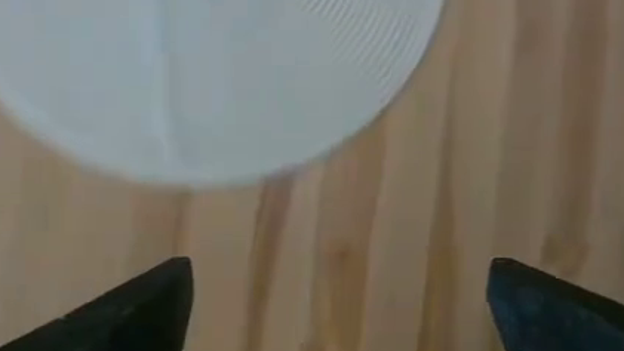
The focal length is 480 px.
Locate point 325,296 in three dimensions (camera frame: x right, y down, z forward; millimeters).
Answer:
(10, 89, 349)

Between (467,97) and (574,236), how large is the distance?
0.451ft

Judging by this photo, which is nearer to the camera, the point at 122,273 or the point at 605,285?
the point at 122,273

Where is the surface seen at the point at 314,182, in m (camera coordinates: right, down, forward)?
(0.002, 0.006, 0.353)

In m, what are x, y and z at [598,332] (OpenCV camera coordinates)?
(0.044, 0.024, 0.073)

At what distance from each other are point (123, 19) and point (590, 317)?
13.62 inches

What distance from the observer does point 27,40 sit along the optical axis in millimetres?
332

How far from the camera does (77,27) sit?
0.336m

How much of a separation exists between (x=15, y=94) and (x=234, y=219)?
17.6 cm

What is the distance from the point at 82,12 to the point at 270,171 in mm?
174

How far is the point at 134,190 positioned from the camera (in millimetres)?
337

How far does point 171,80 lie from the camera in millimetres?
343

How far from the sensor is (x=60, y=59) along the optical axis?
13.14 inches

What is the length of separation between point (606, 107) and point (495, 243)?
142mm

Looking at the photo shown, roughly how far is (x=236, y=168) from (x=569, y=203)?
0.259m

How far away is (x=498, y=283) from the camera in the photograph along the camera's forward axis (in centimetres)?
10.4

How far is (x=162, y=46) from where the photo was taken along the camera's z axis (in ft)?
1.126

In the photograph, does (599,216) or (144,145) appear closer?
(144,145)

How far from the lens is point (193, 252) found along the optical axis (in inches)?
13.37

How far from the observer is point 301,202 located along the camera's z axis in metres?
0.351
